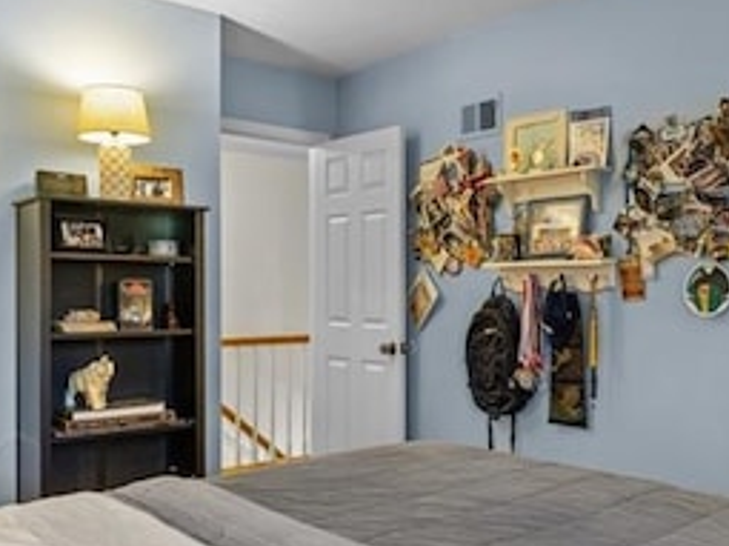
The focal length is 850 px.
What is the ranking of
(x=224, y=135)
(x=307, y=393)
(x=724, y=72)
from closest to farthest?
(x=724, y=72) < (x=224, y=135) < (x=307, y=393)

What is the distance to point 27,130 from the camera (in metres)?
3.74

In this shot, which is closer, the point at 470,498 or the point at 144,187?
the point at 470,498

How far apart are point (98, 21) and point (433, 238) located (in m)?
1.78

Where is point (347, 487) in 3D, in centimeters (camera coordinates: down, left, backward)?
(54, 3, -215)

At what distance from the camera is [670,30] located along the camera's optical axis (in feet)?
10.9

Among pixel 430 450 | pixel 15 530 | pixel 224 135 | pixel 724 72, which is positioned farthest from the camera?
pixel 224 135

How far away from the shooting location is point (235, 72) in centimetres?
493

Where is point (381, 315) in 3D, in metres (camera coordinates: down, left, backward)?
(0.24, -0.12, -4.67)

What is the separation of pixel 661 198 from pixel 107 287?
2350 mm

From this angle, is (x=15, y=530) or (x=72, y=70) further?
(x=72, y=70)

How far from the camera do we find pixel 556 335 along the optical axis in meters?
3.68

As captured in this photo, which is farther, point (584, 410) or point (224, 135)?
point (224, 135)

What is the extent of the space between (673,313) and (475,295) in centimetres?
116

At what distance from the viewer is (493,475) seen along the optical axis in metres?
2.19

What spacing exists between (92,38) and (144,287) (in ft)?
3.50

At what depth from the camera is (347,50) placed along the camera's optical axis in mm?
4731

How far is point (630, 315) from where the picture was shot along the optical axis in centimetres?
344

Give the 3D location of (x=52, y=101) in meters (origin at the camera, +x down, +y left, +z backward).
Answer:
(-0.70, 1.24, -3.80)

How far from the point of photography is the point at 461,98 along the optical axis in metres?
4.38

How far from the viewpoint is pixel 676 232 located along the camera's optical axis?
10.6 ft

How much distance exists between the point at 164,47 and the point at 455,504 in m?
2.84

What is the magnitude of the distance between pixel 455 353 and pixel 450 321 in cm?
17
